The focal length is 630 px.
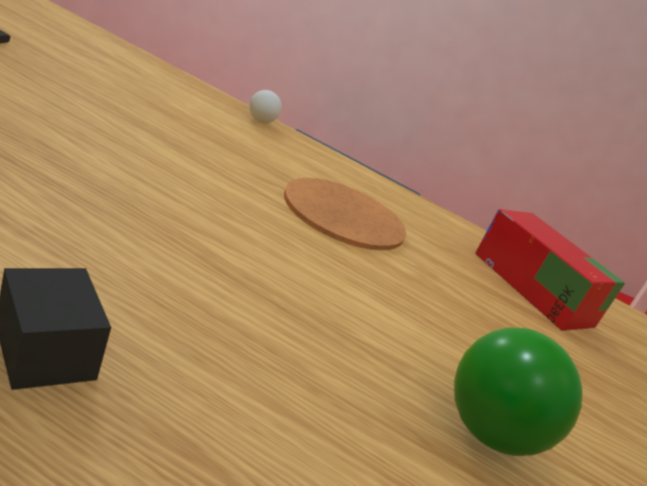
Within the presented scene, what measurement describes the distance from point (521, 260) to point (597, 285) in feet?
0.192

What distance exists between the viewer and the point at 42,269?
0.242m

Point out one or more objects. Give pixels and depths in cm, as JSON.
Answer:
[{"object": "ball", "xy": [518, 391], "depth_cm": 25.3}, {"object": "box", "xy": [549, 270], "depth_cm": 42.8}, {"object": "coaster", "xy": [345, 214], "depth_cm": 44.8}]

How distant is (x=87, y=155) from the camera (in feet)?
1.285

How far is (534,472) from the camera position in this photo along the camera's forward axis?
280mm

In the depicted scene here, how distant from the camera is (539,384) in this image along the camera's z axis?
0.829 feet

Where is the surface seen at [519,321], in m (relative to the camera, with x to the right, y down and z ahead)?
(0.130, 0.052, 0.409)

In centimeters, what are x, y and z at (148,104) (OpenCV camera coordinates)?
(-13.8, -11.0, 50.6)

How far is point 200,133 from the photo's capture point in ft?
1.617

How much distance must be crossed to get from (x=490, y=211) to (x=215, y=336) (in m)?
2.664

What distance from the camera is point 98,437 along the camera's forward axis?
216 millimetres

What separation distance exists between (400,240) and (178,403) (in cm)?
23.7

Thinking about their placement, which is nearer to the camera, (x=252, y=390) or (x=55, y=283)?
(x=55, y=283)

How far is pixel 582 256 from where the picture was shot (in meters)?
0.440

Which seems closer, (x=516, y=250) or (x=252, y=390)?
(x=252, y=390)

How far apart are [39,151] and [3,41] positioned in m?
0.185

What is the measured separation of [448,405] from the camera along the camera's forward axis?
301mm

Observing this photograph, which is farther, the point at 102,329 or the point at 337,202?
the point at 337,202
